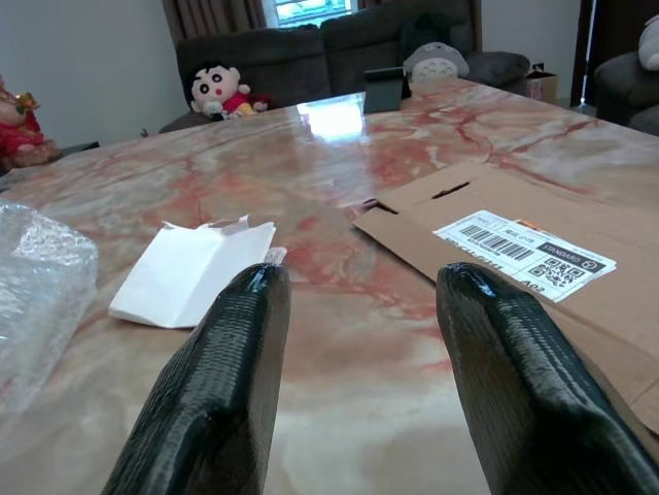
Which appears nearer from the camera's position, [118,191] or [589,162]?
[589,162]

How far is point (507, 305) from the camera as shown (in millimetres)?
71

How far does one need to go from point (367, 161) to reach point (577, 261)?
0.941 feet

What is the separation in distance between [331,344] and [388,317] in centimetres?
3.6

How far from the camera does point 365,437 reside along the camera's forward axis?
174 millimetres

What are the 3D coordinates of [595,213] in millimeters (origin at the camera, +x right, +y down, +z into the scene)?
(175, -22, 280)

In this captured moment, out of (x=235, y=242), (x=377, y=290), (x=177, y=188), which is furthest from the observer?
(x=177, y=188)

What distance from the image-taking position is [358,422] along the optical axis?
182mm

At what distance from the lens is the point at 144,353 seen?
0.828ft

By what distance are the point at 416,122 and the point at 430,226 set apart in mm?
354

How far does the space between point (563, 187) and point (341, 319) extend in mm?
225

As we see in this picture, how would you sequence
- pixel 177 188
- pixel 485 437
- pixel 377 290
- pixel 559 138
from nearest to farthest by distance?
1. pixel 485 437
2. pixel 377 290
3. pixel 559 138
4. pixel 177 188

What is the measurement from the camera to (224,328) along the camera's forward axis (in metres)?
0.067

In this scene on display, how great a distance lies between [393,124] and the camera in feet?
2.039

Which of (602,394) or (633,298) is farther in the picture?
(633,298)

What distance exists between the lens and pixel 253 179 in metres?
0.502

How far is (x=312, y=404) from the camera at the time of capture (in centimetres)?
19.5

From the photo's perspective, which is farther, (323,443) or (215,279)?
(215,279)

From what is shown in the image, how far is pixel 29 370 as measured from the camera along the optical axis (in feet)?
0.835

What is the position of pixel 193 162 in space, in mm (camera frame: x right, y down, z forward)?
(-211, -128, 637)

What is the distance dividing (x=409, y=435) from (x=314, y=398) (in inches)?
1.91

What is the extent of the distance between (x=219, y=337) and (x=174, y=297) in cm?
23.5

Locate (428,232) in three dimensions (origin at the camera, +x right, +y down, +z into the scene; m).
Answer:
(0.068, -0.010, 0.298)
